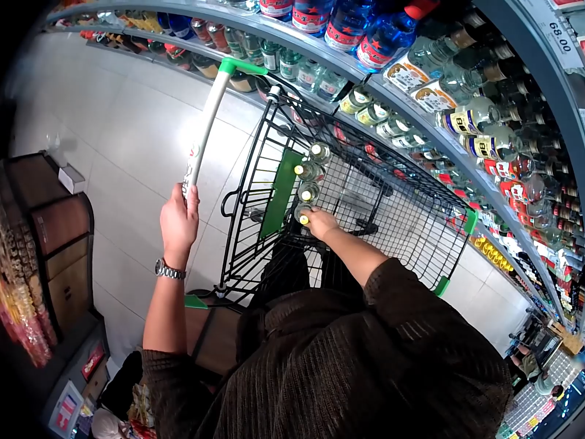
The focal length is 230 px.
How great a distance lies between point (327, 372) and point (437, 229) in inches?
34.14

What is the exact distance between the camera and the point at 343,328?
0.292m

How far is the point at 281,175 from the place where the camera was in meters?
0.637

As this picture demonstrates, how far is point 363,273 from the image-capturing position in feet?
1.411

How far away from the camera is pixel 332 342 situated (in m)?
0.269

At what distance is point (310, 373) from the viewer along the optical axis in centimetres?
22.9

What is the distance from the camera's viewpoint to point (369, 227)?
0.999 meters

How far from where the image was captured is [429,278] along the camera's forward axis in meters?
0.804

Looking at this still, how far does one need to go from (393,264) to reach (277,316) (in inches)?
11.30

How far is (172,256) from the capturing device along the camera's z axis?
0.356 metres

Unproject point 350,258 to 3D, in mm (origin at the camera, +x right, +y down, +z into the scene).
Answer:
(130, 89, 489)

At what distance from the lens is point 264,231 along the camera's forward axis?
678 mm

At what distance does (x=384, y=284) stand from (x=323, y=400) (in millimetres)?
217

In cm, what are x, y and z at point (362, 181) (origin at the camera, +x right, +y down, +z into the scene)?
(31.3, -17.3, 96.3)

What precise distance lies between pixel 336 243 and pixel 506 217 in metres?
0.641

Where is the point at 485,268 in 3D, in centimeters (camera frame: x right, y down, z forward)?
(229.2, 60.3, 190.6)

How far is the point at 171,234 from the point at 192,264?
5.734 feet
